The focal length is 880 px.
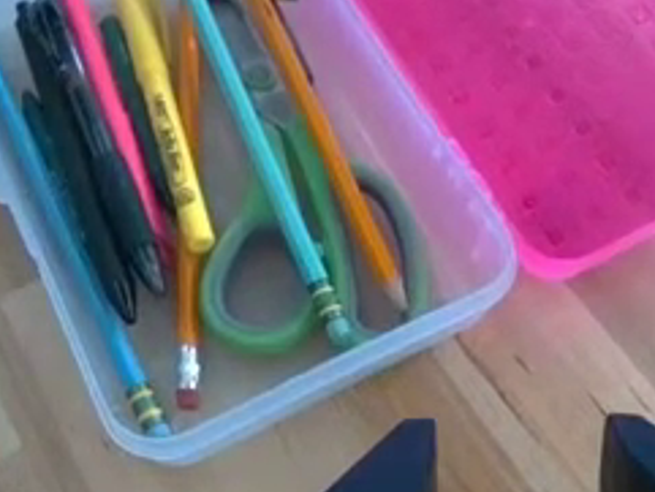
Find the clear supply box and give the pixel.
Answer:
(460,308)

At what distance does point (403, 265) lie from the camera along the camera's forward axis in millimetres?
304

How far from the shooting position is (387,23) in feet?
1.175

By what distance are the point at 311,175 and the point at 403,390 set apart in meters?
0.085

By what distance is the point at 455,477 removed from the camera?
270mm

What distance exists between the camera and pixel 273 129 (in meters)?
0.327

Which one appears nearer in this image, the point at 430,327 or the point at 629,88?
the point at 430,327

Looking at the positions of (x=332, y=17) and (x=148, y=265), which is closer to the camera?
(x=148, y=265)

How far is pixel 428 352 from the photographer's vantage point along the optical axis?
29.1 centimetres

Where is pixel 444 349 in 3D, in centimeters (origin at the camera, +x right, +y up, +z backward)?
(4.0, -3.5, -29.1)

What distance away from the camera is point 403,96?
326 mm

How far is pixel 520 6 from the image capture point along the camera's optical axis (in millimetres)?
364

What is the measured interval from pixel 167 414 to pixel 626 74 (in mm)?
220

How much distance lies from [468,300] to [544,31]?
13.4 cm

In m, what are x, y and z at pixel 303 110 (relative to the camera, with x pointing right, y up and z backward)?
(-0.008, 0.049, -0.325)

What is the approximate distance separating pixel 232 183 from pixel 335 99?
53 millimetres

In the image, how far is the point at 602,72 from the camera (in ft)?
1.143
